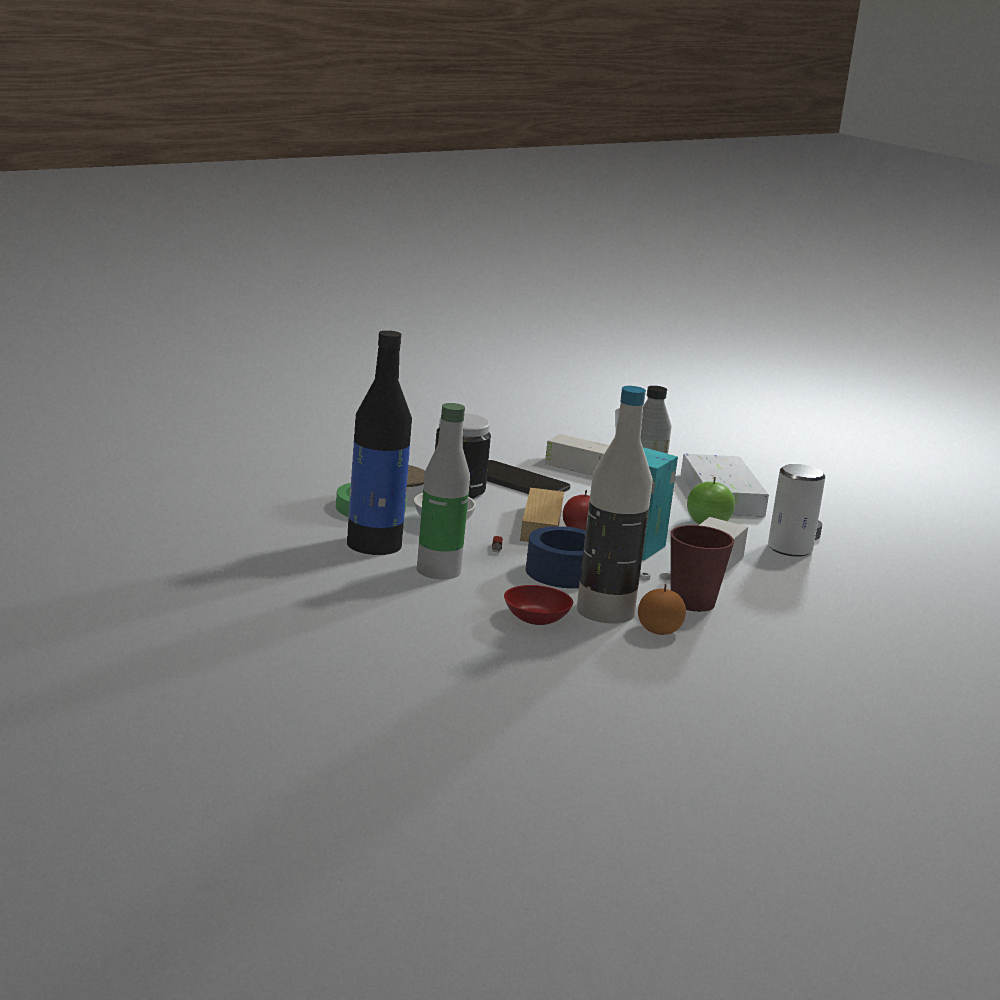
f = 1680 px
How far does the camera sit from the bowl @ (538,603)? 217 cm
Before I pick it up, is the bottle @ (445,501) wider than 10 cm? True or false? False
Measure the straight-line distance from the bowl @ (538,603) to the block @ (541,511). 28 cm
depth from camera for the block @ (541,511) 242 cm
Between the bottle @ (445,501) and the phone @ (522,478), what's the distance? 44 cm
